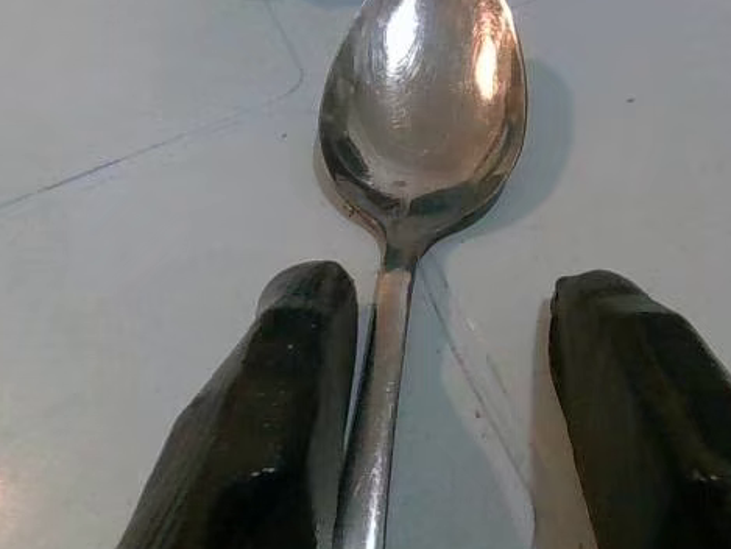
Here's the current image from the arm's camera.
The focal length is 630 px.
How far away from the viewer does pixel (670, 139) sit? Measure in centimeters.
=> 13.1 centimeters or so.
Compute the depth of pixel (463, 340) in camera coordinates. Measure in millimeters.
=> Roughly 105 millimeters from the viewpoint.
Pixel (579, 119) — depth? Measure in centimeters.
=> 13.5 centimeters, roughly.
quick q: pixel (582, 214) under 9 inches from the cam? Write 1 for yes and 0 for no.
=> 1
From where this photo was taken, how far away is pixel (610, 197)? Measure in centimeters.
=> About 12.1 centimeters.
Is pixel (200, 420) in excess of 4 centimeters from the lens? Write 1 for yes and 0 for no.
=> 1
